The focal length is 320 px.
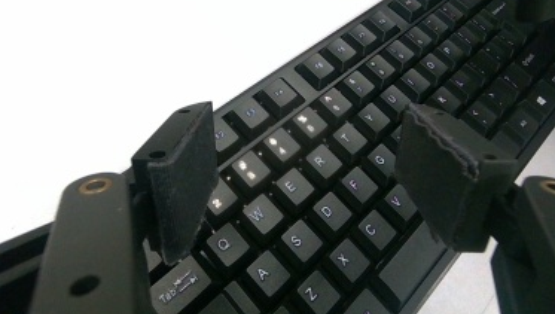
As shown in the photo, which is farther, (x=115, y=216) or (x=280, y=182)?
(x=280, y=182)

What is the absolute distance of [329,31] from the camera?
216 mm

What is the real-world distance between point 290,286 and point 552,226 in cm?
9.3

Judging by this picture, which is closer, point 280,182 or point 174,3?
point 280,182

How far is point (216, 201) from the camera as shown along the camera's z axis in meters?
0.136

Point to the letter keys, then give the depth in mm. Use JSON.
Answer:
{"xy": [351, 136], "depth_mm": 157}

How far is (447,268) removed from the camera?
14.4 cm

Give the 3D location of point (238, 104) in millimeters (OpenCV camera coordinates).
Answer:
(-19, -26, 159)

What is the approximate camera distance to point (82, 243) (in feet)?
0.196

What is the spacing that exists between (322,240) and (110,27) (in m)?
0.174

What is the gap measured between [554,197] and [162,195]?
0.086 metres

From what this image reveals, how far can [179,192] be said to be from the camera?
0.082 m

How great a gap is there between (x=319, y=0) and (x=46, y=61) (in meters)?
0.174

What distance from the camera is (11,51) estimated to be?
0.589 feet

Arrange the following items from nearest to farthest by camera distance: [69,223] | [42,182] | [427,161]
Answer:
[69,223] → [427,161] → [42,182]

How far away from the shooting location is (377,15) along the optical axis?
19.5 centimetres

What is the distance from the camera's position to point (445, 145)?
0.081 metres

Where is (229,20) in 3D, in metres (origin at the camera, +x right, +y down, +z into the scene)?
(-0.031, -0.089, 0.209)
